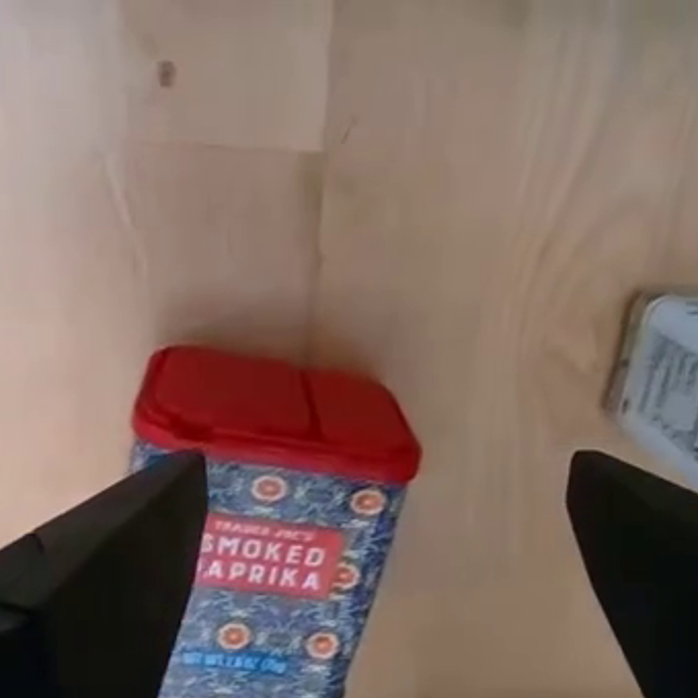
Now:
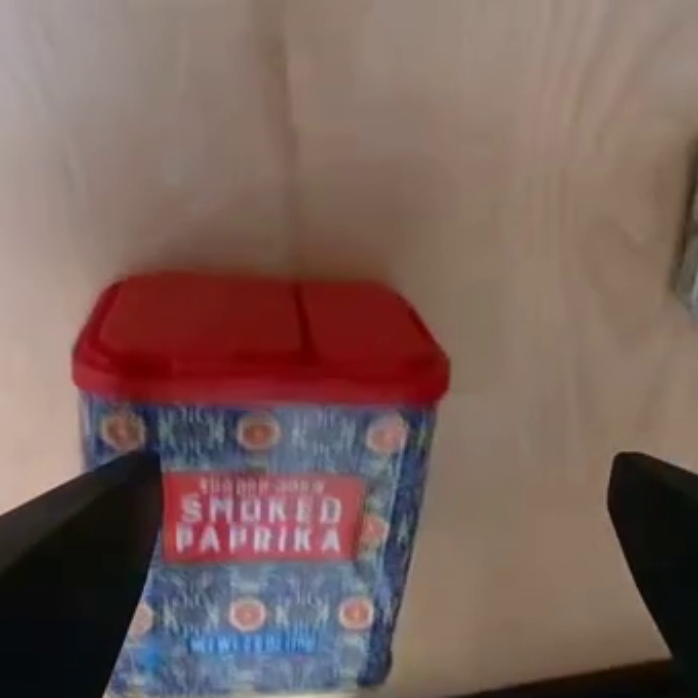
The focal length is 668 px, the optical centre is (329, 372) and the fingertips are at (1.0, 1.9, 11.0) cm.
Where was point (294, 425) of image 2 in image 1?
[298, 485]
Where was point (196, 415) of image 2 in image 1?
[223, 468]
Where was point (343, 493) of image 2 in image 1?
[327, 543]
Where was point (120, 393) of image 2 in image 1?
[171, 447]
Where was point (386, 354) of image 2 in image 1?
[376, 440]
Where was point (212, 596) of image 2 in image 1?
[207, 617]
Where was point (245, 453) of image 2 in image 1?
[256, 502]
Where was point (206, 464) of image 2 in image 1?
[224, 508]
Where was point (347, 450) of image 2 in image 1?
[336, 509]
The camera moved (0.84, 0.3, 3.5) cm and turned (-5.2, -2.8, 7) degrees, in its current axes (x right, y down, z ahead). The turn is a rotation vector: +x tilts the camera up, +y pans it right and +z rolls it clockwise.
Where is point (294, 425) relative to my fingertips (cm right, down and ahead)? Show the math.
In image 1: (298, 485)
Lens distortion: small
With the camera's turn undone = (298, 485) rotated by (5.2, 2.8, -7) degrees = (341, 424)
Parallax in x = 341 - 294 = 47 px
Pixels from centre = 341 - 329 = 12 px
Depth = (focal length × move right - pixels from centre × move ahead) / parallax = (668 × 0.84 - 12 × 3.5) / 47 = (561.12 - 42) / 47 = 519.12 / 47 = 11.0 cm
Right of the camera = (x - centre x) × depth / focal length = (294 - 329) × 11.0 / 668 = -0.6 cm
Down from the camera = (y - centre y) × depth / focal length = (425 - 372) × 11.0 / 668 = 0.9 cm
Offset = (right, down, depth) - fingertips = (-0.6, 0.9, 11.0) - (1.0, 1.9, 11.0) = (-1.6, -1.0, 0.0) cm
Is that point where the fingertips would close? yes
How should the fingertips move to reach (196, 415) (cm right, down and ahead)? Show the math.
In image 1: (223, 468)
Lens distortion: small
With the camera's turn undone = (223, 468) rotated by (5.2, 2.8, -7) degrees = (266, 416)
Parallax in x = 266 - 196 = 70 px
Pixels from centre = 266 - 329 = -63 px
Depth = (focal length × move right - pixels from centre × move ahead) / parallax = (668 × 0.84 - (-63) × 3.5) / 70 = (561.12 - (-220.5)) / 70 = 781.62 / 70 = 11.2 cm
Right of the camera = (x - centre x) × depth / focal length = (196 - 329) × 11.2 / 668 = -2.2 cm
Down from the camera = (y - centre y) × depth / focal length = (415 - 372) × 11.2 / 668 = 0.7 cm
Offset = (right, down, depth) - fingertips = (-2.2, 0.7, 11.2) - (1.0, 1.9, 11.0) = (-3.2, -1.2, 0.2) cm
Is that point where the fingertips would close? maybe
